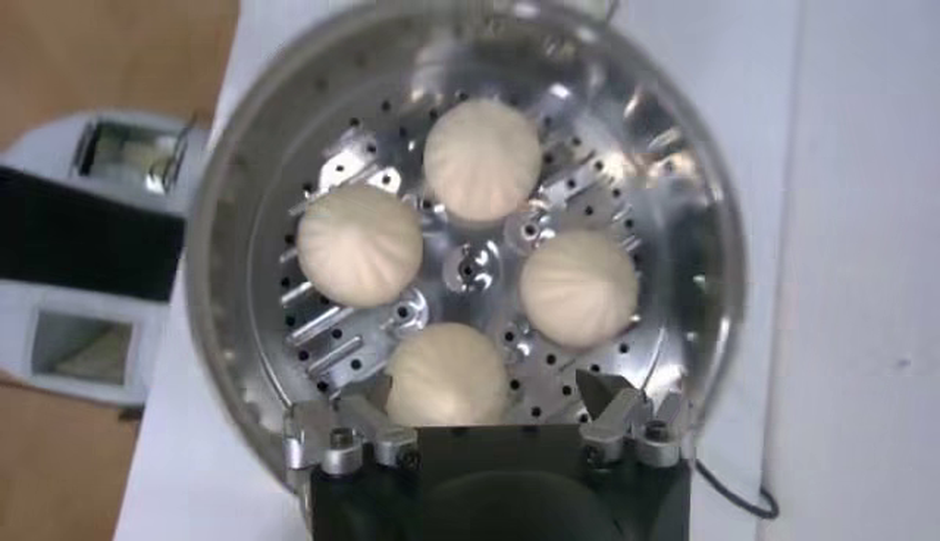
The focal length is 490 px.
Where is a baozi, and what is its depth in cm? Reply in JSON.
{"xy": [483, 158], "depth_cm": 28.7}
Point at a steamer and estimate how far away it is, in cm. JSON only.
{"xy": [221, 263], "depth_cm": 26.6}
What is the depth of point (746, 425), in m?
0.48
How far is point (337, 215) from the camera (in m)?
0.28
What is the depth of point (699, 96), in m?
0.52
